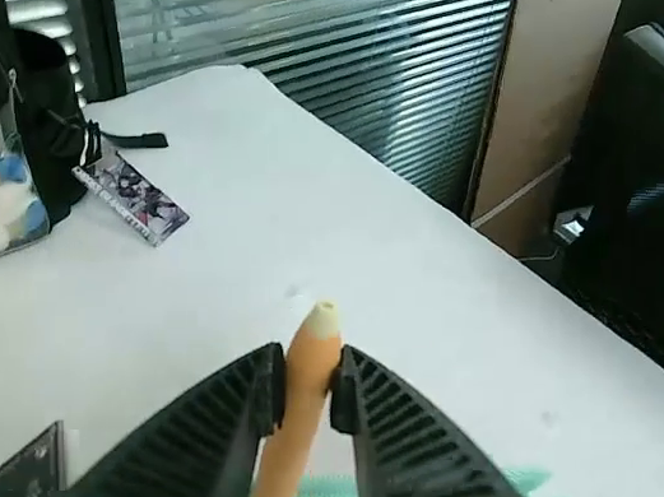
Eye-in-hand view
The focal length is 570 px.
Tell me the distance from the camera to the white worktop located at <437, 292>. 51.4 cm from the camera.
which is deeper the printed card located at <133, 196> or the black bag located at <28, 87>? I'd go with the printed card.
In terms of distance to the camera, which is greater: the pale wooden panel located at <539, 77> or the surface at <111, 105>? The pale wooden panel located at <539, 77> is more distant.
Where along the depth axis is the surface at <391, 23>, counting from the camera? It's about 96.6 cm away.
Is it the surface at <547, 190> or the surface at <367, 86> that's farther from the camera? The surface at <547, 190> is further away.
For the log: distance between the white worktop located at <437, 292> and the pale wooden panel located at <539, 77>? 82.1 cm or so.
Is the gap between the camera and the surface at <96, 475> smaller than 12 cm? yes
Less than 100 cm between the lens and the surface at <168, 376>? yes
